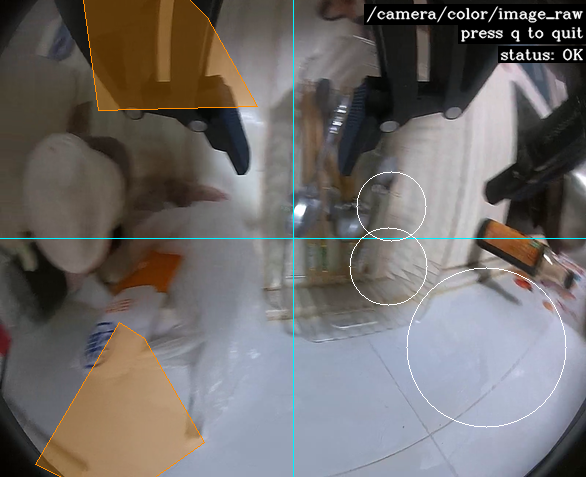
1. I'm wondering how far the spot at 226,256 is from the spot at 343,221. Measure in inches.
6.3 inches
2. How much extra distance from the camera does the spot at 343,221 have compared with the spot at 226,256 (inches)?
4.8 inches
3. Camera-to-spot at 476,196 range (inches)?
11.9 inches
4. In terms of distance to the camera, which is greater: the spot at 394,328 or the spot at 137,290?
The spot at 394,328
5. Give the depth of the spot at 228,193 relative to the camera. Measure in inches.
9.0 inches
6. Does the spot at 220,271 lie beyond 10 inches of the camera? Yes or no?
No
